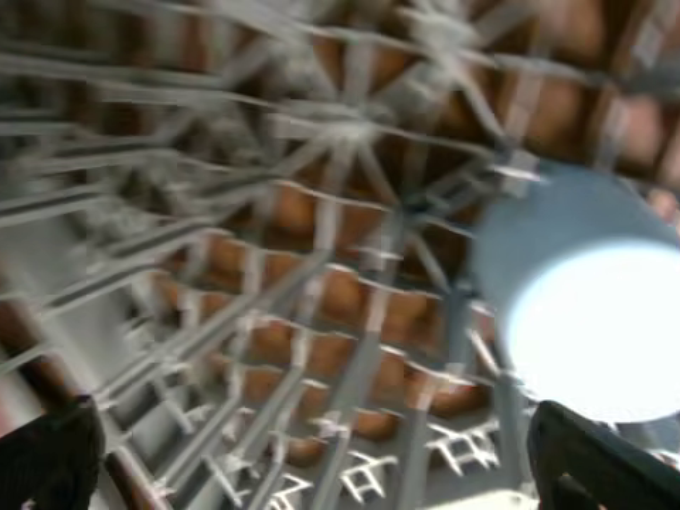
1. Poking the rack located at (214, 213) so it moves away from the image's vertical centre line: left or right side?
Right
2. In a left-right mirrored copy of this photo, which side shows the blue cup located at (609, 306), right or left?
Left
